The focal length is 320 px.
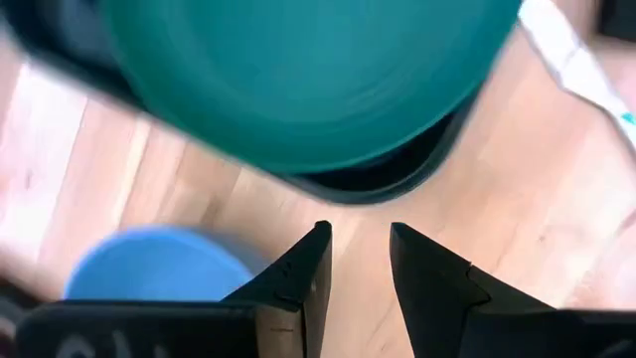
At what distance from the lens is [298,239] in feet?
0.289

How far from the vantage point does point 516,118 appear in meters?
0.194

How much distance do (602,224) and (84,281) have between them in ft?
1.010

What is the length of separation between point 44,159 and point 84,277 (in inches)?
4.89

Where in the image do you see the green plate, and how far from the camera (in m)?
(299, 80), 0.204 m

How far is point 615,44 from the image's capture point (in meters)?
0.182

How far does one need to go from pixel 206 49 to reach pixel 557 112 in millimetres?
223

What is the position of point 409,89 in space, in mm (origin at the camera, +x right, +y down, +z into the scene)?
(52, -55, 188)

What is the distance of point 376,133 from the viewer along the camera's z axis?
18.1 cm

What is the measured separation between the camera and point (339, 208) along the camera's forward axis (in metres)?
0.216

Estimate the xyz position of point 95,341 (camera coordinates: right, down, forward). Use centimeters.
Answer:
(-2.5, 1.8, 3.6)

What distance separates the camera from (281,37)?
0.672ft

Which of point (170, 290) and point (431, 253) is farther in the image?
point (170, 290)

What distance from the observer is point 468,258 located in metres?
0.206

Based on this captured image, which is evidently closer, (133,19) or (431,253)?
(431,253)

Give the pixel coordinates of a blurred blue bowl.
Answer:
[160, 268]

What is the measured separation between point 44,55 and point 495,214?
1.071 ft

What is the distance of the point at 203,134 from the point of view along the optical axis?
186 mm
